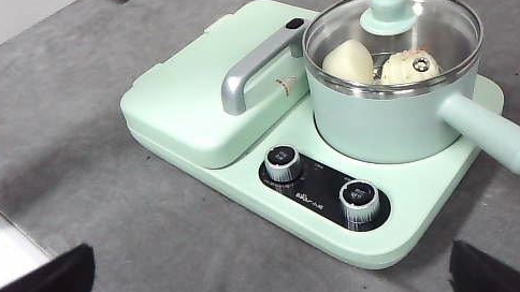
forward gripper travel left to the small steamer at (392, 117) = 28.3 centimetres
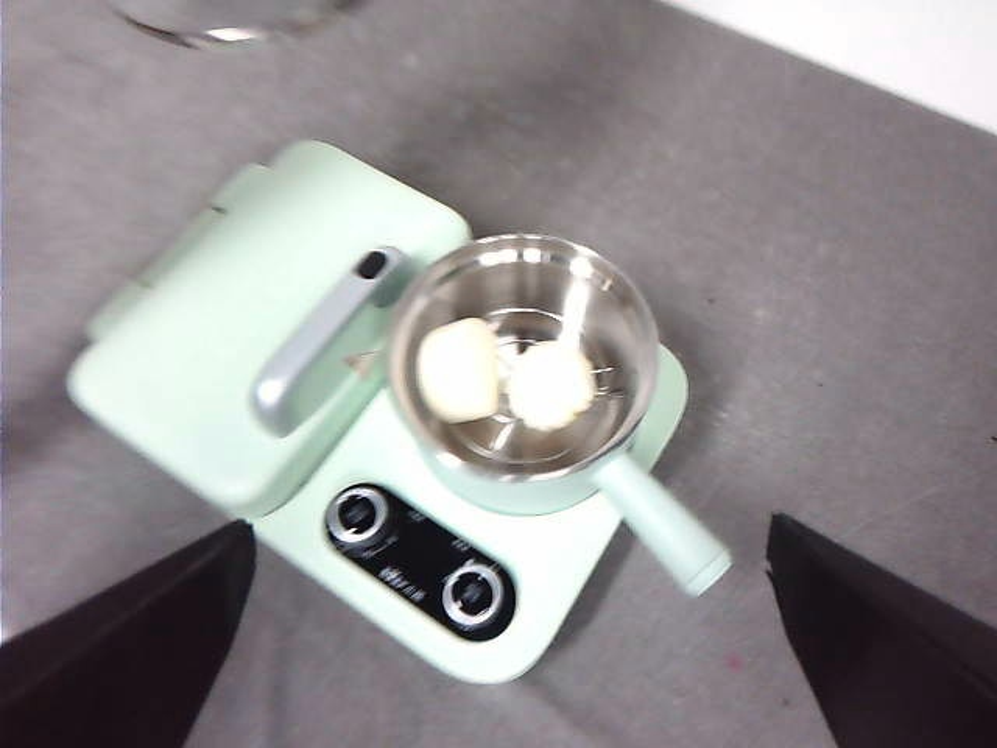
forward gripper travel left to the steamer at (468, 253) = 29.8 centimetres
